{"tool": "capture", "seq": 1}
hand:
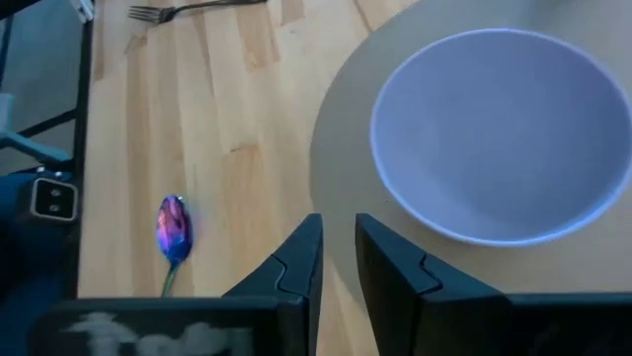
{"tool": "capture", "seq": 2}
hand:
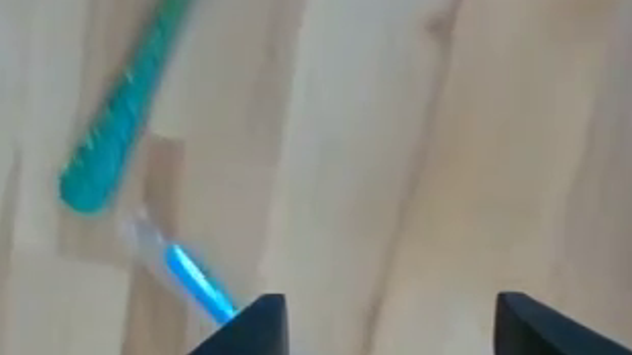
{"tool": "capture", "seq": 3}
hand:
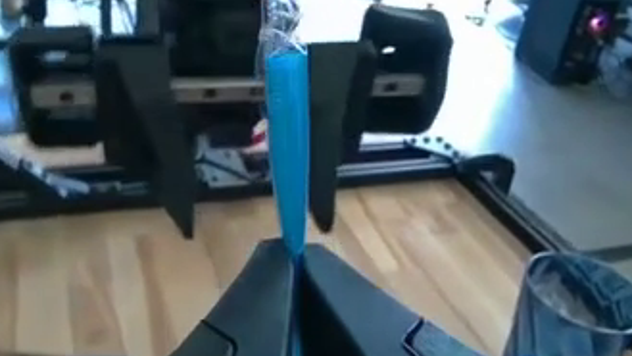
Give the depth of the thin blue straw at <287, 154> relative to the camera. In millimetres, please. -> 101
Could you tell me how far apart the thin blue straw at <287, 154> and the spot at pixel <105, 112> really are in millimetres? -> 167
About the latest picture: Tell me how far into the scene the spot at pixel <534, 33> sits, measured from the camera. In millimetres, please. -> 3640
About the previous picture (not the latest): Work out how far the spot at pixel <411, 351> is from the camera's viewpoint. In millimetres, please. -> 210
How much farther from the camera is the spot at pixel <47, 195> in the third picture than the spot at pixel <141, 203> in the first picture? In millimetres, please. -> 289
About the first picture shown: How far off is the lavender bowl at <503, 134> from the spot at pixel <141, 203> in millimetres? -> 364
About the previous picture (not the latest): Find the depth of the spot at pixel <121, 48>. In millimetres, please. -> 218
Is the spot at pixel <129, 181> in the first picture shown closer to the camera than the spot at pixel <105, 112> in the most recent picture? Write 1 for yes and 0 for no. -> 0
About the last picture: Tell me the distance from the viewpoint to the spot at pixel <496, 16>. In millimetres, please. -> 4384
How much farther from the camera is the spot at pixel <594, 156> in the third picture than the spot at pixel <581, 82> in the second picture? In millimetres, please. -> 2706
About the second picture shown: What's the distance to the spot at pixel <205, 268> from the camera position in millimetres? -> 221
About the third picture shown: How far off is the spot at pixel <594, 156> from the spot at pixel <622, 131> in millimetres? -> 375
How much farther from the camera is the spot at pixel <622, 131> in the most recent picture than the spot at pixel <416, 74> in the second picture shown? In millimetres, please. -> 2955
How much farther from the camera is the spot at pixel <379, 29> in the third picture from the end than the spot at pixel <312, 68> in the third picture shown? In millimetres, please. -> 92
